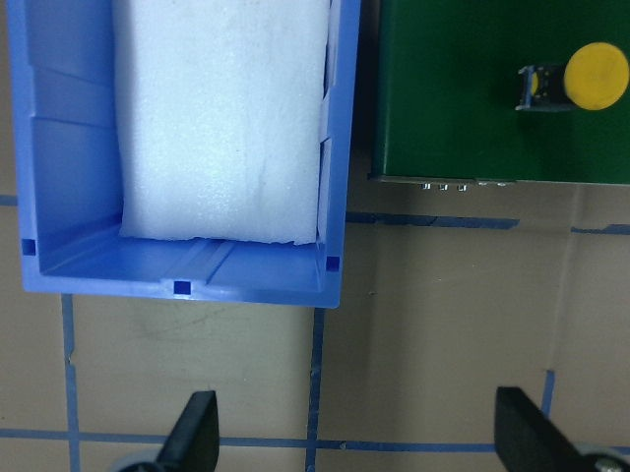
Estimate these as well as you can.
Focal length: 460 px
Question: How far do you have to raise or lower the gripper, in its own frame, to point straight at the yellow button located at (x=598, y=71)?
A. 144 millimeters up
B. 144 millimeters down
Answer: A

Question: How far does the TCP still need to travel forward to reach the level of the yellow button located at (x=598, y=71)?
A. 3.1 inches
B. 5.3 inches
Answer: B

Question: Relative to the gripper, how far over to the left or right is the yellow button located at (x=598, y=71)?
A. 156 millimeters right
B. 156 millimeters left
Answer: A

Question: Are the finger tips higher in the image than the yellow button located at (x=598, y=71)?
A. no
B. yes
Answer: A

